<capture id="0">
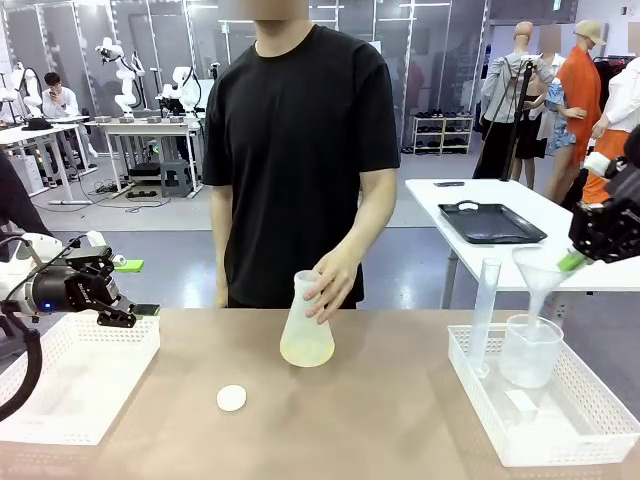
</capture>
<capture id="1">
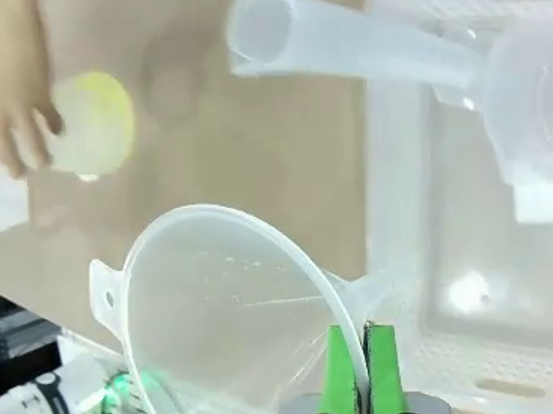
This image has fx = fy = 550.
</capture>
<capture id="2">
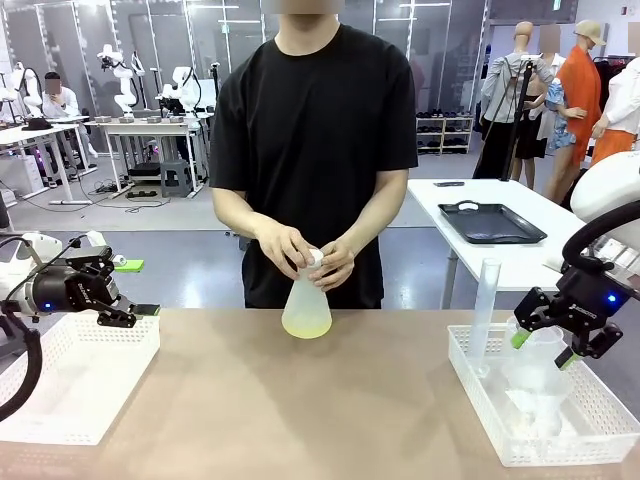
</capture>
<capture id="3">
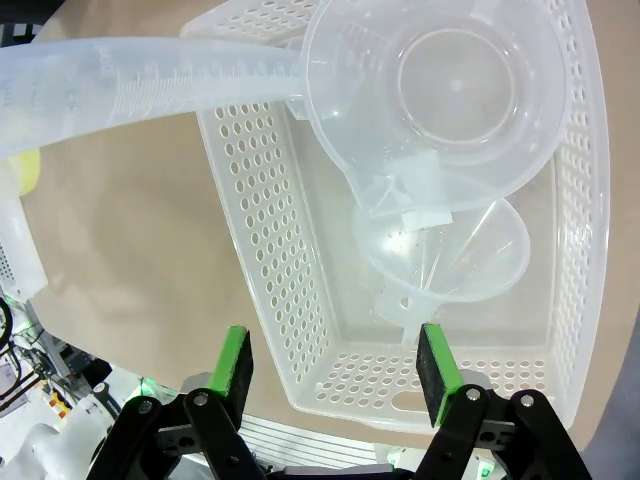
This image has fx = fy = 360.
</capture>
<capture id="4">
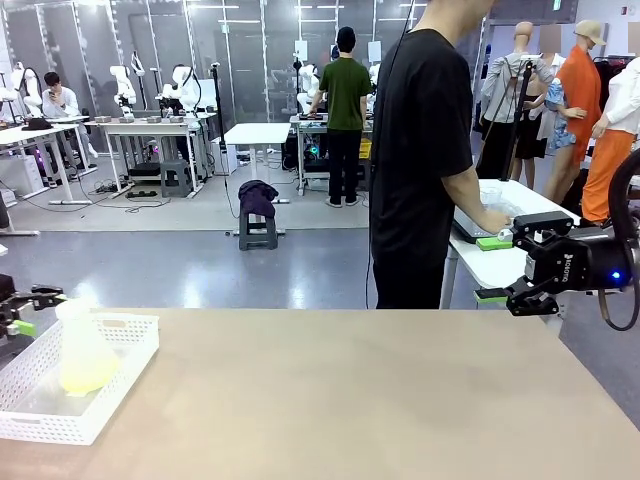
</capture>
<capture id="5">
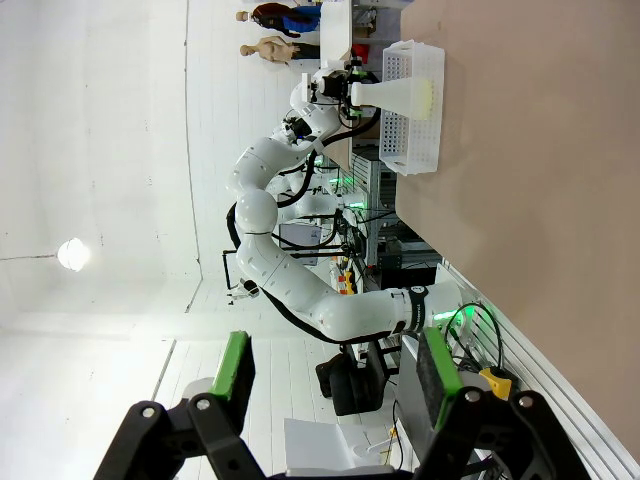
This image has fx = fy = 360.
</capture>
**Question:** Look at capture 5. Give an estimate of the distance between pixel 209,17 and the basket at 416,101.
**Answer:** 470.2 centimeters

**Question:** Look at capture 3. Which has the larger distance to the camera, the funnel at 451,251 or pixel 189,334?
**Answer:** pixel 189,334

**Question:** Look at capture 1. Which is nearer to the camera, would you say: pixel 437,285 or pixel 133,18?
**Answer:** pixel 437,285

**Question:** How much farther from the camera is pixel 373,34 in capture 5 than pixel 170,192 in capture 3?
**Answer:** 359.2 centimeters

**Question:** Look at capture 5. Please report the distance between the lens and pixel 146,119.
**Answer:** 444.1 centimeters

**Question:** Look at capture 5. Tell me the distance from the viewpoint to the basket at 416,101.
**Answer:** 68.9 centimeters

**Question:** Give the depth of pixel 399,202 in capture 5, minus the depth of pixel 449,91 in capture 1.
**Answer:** 61.2 centimeters

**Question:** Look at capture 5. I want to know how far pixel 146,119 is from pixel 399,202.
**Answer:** 465.7 centimeters

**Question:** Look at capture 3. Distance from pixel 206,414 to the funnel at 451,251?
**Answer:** 21.1 centimeters

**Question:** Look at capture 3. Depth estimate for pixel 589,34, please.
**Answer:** 10.4 centimeters

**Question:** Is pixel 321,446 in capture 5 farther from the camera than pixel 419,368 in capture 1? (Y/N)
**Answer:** Y

